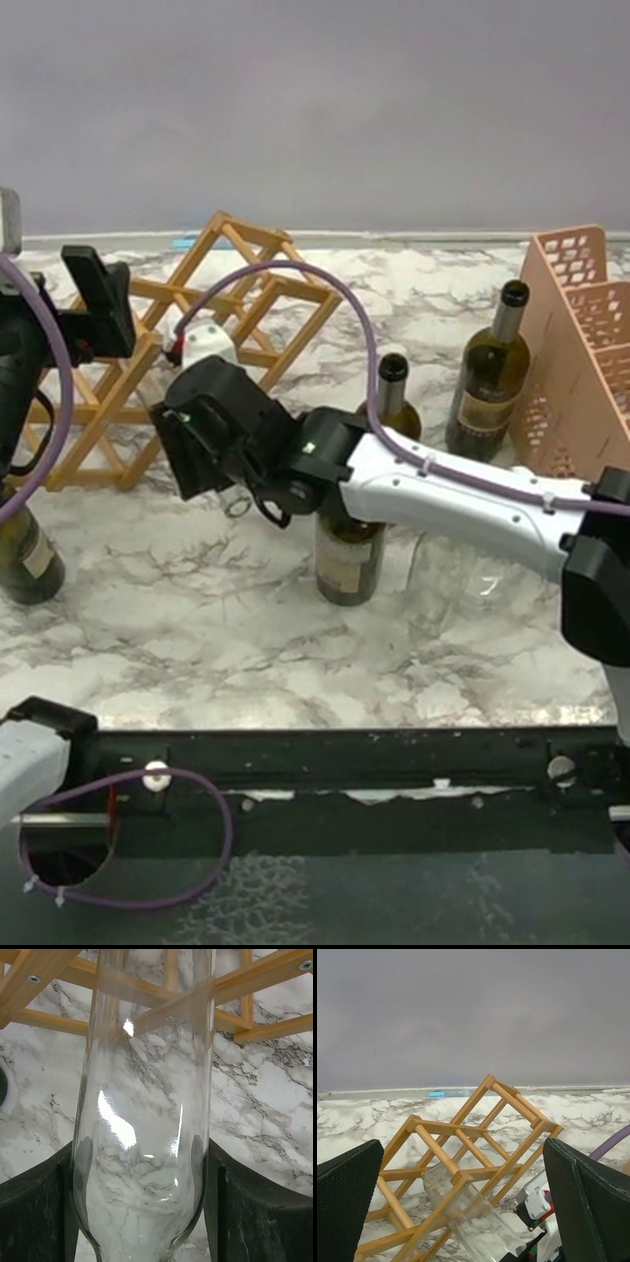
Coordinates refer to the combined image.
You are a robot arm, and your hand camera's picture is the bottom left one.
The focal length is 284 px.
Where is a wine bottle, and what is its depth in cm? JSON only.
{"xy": [143, 1112], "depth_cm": 10.7}
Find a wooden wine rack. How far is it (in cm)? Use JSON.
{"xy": [28, 973], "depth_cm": 16.4}
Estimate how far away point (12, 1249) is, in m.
0.07
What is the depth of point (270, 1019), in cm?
30.1
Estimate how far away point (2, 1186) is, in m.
0.09
